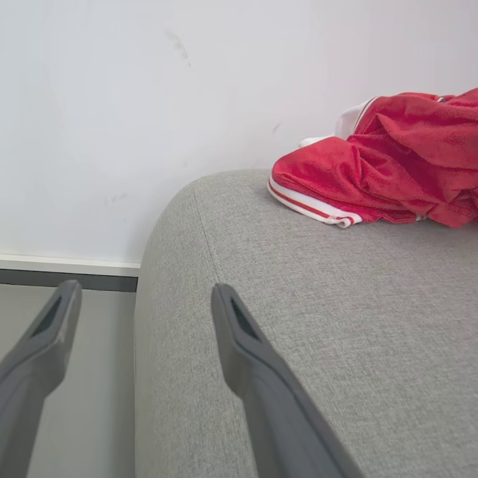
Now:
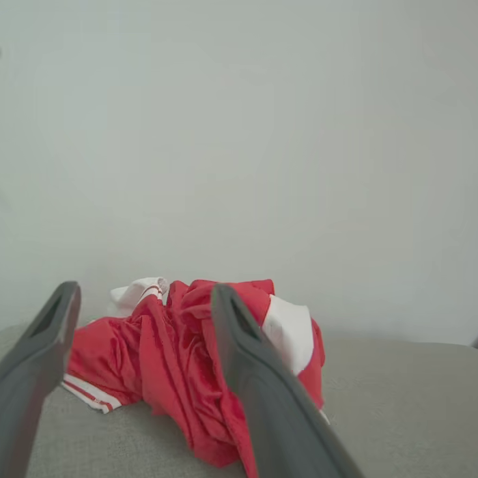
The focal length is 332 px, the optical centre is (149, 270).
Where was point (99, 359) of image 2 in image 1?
[338, 168]
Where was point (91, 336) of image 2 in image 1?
[324, 148]
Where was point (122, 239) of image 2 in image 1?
[300, 88]
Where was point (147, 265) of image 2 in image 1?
[325, 121]
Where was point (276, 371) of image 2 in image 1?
on the gripper
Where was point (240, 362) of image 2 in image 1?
on the gripper
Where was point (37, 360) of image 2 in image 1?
on the gripper
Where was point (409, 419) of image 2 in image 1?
out of view
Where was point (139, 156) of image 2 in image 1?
out of view
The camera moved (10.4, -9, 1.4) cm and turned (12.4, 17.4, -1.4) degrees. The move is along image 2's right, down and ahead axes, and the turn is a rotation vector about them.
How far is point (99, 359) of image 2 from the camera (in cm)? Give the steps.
In image 1: (338, 168)
Lens distortion: small
With the camera's turn undone = (338, 168) rotated by (-12.4, -17.4, 1.4) degrees = (218, 253)
Shift in x = 218 - 99 = 119 px
Pixels from centre = 218 - 149 = 69 px
Depth = (focal length * move right - pixels from centre * move ahead) / shift = (332 * 10.4 - 69 * 1.4) / 119 = (3452.8 - 96.6) / 119 = 3356.2 / 119 = 28.2 cm
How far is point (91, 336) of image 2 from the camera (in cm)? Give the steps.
In image 1: (324, 148)
Lens distortion: small
With the camera's turn undone = (324, 148) rotated by (-12.4, -17.4, 1.4) degrees = (206, 235)
Shift in x = 206 - 91 = 115 px
Pixels from centre = 206 - 149 = 57 px
Depth = (focal length * move right - pixels from centre * move ahead) / shift = (332 * 10.4 - 57 * 1.4) / 115 = (3452.8 - 79.8) / 115 = 3373 / 115 = 29.3 cm
